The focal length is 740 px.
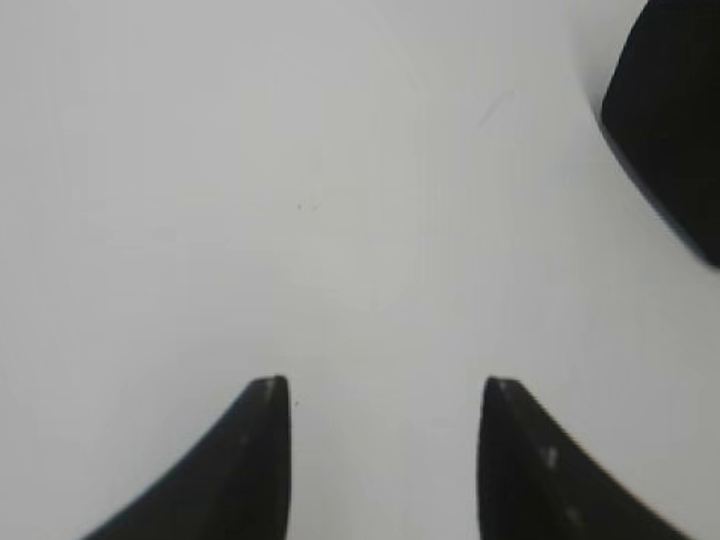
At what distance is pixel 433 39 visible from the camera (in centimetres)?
52.1

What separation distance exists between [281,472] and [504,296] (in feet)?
0.889

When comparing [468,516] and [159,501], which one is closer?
[159,501]

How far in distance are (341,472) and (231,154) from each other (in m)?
0.209

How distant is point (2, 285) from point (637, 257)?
12.59 inches

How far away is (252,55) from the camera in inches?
19.83

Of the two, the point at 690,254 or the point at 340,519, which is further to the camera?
the point at 690,254

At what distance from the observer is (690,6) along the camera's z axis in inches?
14.76

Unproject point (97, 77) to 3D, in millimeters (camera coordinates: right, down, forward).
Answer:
(-171, -125, 482)

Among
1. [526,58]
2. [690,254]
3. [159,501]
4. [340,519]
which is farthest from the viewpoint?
[526,58]

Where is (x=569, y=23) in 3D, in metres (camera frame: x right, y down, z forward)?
(0.154, -0.181, 0.538)

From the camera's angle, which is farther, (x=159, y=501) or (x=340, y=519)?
(x=340, y=519)

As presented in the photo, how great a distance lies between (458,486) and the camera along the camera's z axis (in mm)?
304

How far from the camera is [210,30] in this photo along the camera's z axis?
52.3 cm

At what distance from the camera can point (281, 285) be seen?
1.216 ft

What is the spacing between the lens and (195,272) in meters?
0.376

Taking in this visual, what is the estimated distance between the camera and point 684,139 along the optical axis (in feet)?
1.289

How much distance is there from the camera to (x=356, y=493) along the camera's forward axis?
0.301 m

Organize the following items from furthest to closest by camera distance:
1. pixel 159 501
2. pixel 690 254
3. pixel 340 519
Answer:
pixel 690 254 → pixel 340 519 → pixel 159 501

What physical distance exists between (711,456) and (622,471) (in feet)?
0.130

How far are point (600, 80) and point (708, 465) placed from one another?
275 millimetres

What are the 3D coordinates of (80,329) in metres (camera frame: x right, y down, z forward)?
(-0.130, 0.028, 0.351)

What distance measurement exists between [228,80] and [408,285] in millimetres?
205
